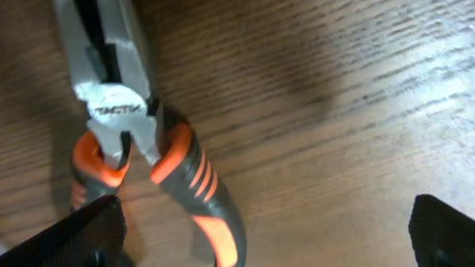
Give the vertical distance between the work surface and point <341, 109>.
0.0cm.
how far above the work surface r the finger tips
2.9cm.
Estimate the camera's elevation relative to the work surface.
9.0cm.
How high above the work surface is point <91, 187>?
1.6cm.
